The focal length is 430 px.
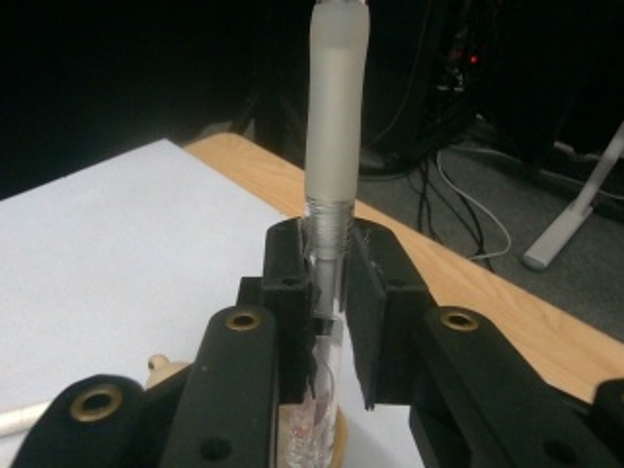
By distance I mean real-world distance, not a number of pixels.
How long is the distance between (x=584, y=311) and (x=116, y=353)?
1.284 metres

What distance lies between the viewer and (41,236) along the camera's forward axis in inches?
14.06

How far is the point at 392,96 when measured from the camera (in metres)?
1.392

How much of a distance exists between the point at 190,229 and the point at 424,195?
51.38 inches

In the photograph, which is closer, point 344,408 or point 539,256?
point 344,408

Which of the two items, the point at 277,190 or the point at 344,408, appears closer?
the point at 344,408

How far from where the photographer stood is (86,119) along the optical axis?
32.77 inches

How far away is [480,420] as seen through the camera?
53mm

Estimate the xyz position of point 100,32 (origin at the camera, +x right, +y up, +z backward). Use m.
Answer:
(-0.425, 0.406, -0.820)

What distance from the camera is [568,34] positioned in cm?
134.9

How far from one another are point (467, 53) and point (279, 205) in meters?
1.647

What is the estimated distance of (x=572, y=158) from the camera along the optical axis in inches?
71.26

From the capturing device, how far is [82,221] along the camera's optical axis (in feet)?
1.241

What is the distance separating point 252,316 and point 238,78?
1393 mm

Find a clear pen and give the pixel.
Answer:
[334, 147]

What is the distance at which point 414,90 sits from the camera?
1378 millimetres

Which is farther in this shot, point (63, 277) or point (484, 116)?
point (484, 116)

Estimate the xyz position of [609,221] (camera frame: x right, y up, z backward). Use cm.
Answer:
(102.9, 4.4, -153.3)
